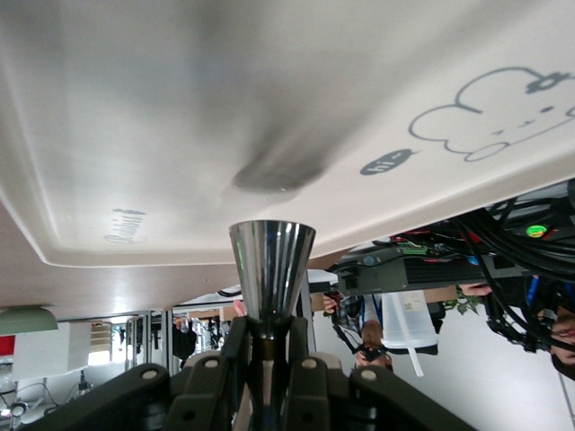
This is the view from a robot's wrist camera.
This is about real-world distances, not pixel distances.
Q: Calculate the distance from the spot at pixel (x=159, y=394) to the spot at pixel (x=86, y=21). Use a full sentence.
A: Going straight from the spot at pixel (x=159, y=394) to the spot at pixel (x=86, y=21) covers 0.101 m.
Q: Tell me how far it is between the shiny metal cone-shaped cup near (x=270, y=266) and the spot at pixel (x=452, y=260). Use a full sentence.
A: From the shiny metal cone-shaped cup near (x=270, y=266) to the spot at pixel (x=452, y=260) it is 0.389 m.
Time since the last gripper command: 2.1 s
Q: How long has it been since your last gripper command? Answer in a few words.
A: 2.1 s
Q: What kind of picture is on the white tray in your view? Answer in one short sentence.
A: A line drawing of a cartoon animal face is on the white tray.
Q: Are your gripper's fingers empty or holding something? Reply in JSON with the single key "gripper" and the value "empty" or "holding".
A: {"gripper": "holding"}
Q: Estimate depth: the shiny metal cone-shaped cup near (x=270, y=266). Use a full sentence.
A: The depth of the shiny metal cone-shaped cup near (x=270, y=266) is 0.149 m.
Q: What is the distance between the camera and the spot at pixel (x=497, y=21)? Use a full sentence.
A: The spot at pixel (x=497, y=21) sits 0.079 m from the camera.
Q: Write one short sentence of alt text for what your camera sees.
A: A robot gripper holds a shiny metal jigger near a white tray, with the room appearing upside down.
